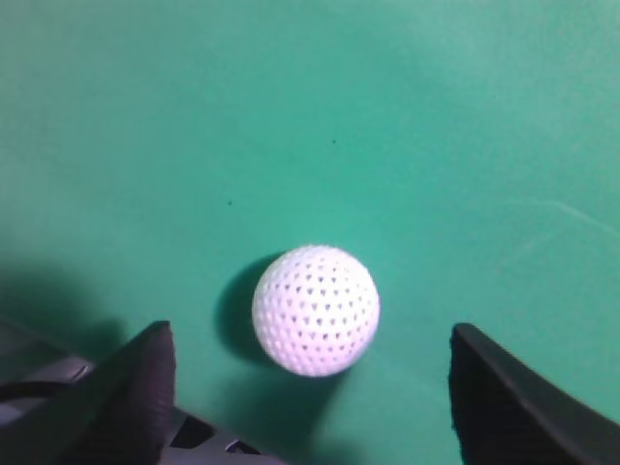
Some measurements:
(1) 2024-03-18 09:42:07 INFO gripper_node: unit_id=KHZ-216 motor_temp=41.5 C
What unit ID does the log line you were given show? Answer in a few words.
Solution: KHZ-216
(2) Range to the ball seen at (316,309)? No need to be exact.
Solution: 14 cm.
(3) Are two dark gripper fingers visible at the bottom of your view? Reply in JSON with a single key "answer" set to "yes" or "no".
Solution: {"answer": "yes"}
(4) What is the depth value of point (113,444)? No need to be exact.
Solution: 7 cm.
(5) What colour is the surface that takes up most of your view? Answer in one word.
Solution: Green
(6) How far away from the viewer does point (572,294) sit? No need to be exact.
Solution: 16 cm.
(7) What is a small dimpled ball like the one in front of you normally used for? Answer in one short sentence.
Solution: It is normally used for playing golf.
